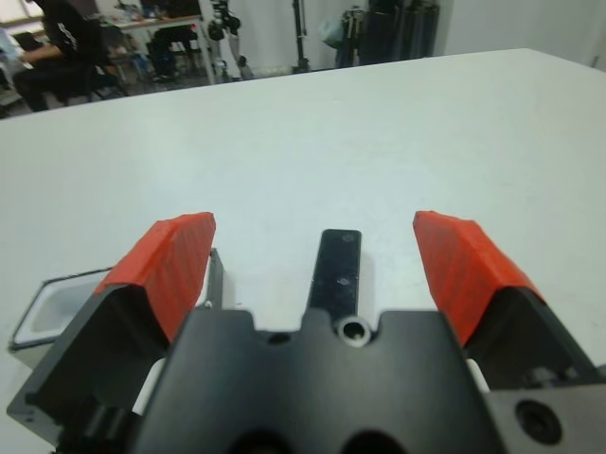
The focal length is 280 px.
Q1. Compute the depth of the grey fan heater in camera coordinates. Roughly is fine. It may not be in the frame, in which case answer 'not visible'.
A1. not visible

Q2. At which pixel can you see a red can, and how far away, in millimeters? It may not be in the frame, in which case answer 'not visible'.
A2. not visible

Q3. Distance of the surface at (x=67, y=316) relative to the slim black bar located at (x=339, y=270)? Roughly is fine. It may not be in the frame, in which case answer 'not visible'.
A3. I get 163 millimeters.

